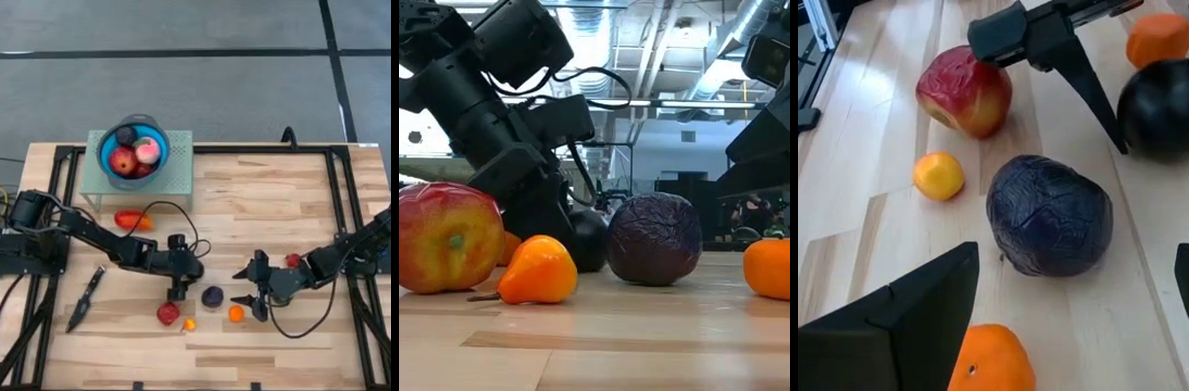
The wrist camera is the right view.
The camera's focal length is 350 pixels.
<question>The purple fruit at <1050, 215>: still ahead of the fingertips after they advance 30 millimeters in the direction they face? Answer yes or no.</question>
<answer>Yes.</answer>
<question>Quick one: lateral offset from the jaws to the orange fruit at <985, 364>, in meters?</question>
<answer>Left by 0.035 meters.</answer>
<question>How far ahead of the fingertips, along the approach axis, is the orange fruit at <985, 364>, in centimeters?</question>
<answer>Approximately 1.3 centimeters.</answer>
